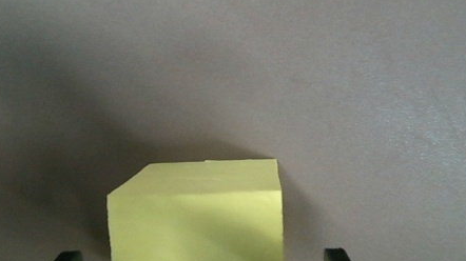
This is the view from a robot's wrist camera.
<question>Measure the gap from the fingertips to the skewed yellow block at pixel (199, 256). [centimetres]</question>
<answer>1.8cm</answer>
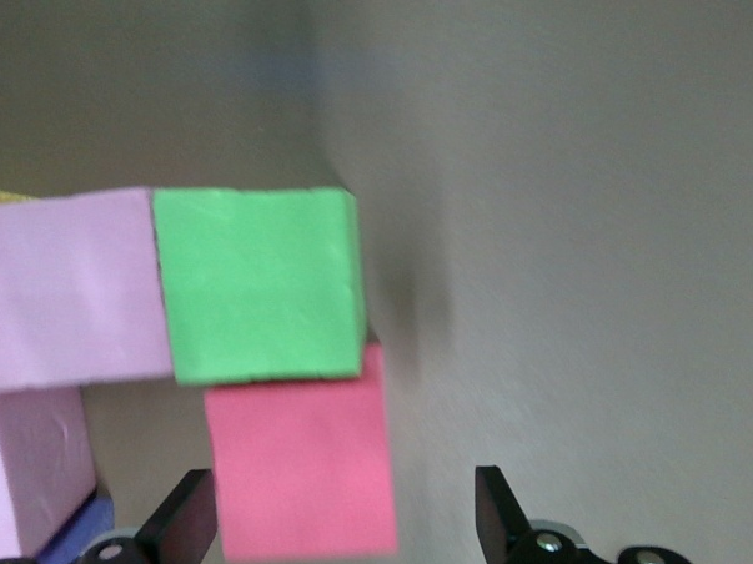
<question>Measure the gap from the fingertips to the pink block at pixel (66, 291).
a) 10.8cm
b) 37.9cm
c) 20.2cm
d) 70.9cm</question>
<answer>a</answer>
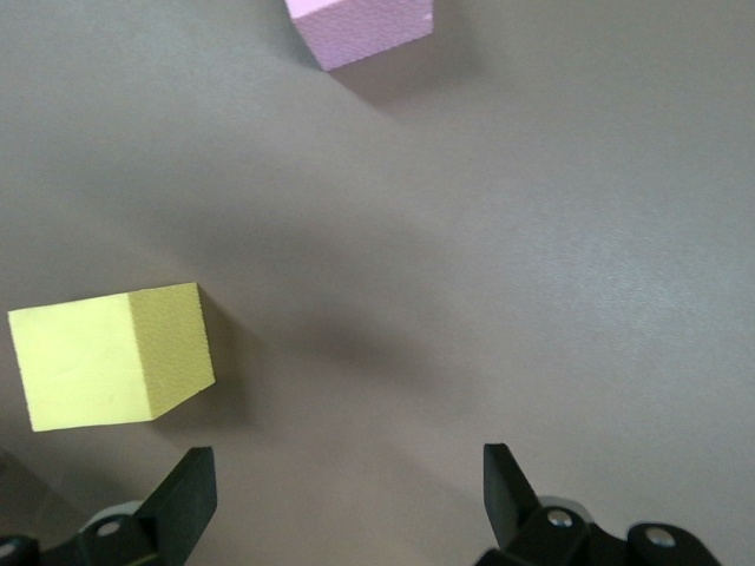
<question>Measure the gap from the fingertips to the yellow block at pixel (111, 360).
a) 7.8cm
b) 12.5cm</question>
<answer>b</answer>
